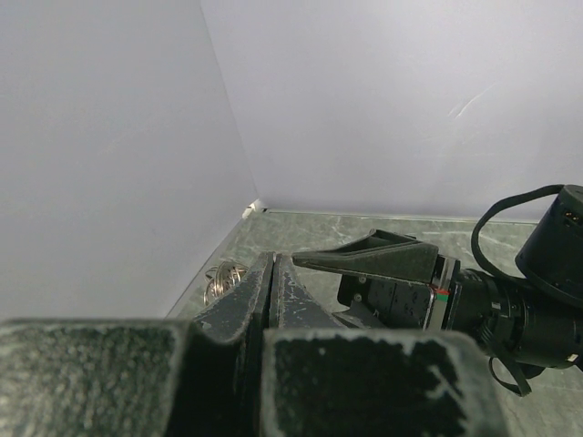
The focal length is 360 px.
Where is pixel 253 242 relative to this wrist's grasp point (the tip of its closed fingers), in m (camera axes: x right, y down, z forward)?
(-0.080, 0.028, 0.618)

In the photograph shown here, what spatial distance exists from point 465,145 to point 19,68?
68.3 cm

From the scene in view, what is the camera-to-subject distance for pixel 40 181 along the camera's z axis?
44.1cm

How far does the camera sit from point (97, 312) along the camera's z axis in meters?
0.531

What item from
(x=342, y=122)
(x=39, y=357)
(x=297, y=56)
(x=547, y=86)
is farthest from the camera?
(x=342, y=122)

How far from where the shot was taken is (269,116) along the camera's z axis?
76.0 cm

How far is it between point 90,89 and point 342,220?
0.510 metres

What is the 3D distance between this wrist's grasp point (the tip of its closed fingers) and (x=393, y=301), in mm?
124

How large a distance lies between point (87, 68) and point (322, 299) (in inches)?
19.27

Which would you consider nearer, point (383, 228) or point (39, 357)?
point (39, 357)

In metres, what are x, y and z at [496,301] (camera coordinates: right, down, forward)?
(0.132, 0.052, 0.225)

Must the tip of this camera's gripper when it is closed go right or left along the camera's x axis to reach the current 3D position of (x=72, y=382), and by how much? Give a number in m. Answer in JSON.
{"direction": "left", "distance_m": 0.021}

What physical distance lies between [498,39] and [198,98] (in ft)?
1.711

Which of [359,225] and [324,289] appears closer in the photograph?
[324,289]

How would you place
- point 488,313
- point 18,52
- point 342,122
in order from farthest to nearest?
point 342,122, point 18,52, point 488,313

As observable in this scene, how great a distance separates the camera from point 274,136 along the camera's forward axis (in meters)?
0.786

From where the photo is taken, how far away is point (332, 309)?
578mm

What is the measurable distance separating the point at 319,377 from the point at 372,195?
2.560 ft

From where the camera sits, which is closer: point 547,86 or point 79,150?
point 79,150

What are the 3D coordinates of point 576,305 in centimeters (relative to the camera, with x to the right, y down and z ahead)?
(17.1, 5.1, 21.1)

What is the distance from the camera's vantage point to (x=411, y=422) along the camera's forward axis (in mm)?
30

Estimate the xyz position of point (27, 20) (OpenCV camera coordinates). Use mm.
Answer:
(-308, -235, 414)

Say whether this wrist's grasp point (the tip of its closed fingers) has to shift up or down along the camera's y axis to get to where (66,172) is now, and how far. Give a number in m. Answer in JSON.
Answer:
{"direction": "up", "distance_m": 0.083}

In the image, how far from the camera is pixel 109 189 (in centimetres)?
53.4

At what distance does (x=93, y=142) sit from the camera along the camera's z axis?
502 millimetres

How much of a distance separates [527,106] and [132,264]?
702 mm

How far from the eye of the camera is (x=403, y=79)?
62.4cm
